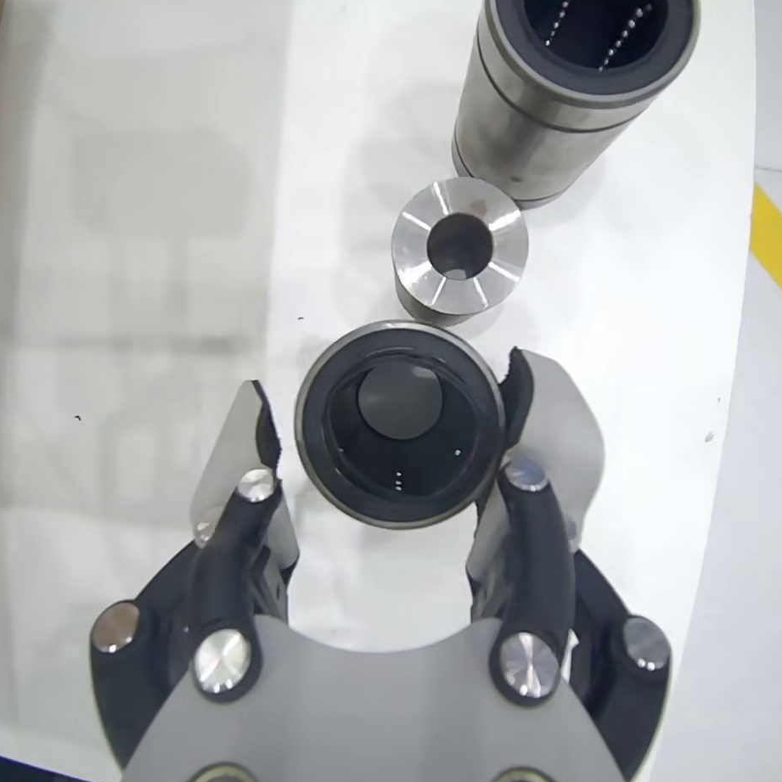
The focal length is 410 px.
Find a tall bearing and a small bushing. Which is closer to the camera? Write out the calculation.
Tall bearing: pixel (566, 86), depth ≈ 8.6 cm
Small bushing: pixel (458, 250), depth ≈ 11.5 cm
Comparison: 8.6 < 11.5
Closer to the camera: tall bearing
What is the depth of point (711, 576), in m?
0.741
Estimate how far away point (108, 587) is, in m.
0.179
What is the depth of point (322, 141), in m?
0.158
